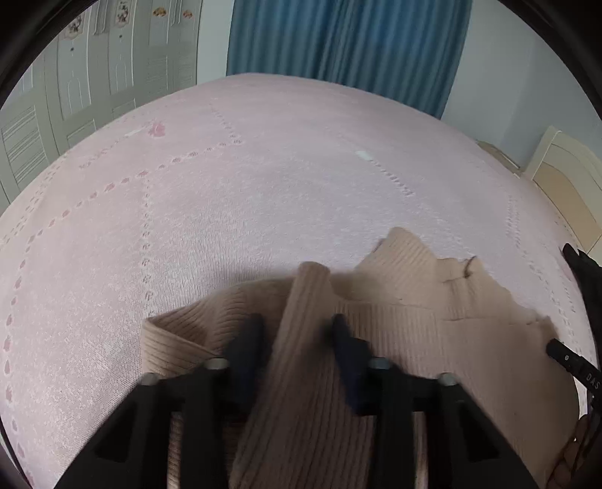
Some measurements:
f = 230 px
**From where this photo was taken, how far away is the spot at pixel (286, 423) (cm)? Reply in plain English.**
I'd say 8.7 centimetres.

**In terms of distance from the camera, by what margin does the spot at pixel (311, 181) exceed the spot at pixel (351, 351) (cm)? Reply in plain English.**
That's about 16.8 centimetres.

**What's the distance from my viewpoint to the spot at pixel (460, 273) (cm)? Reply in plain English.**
Depth: 18.1 centimetres.

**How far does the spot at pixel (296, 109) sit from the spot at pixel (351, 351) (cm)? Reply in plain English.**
55.0 centimetres

